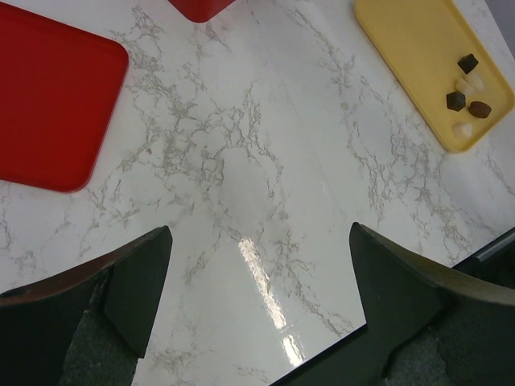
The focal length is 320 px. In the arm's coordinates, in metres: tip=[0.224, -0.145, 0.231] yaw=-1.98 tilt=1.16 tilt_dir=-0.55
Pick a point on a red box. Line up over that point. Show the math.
Red box: pixel (199, 11)
Going straight down, the gripper lands at: (202, 259)
Gap right in the picture ~ -0.021 m
Gap up in the picture ~ 0.305 m
Picture right, in the arm's axes = (cos(yaw), sin(yaw)) = (cos(-1.98), sin(-1.98)) = (-0.398, -0.917)
Picture up, in the arm's axes = (-sin(yaw), cos(yaw)) = (0.917, -0.398)
Move = gap right * picture right + gap up * picture up = -0.021 * (-0.398, -0.917) + 0.305 * (0.917, -0.398) = (0.288, -0.102) m
New position = tip + move = (0.224, -0.145) + (0.288, -0.102) = (0.512, -0.247) m
Distance to move = sqrt(0.288**2 + (-0.102)**2) = 0.306 m
Lined up before moving (within 0.02 m)? 0.306 >= 0.02, so no
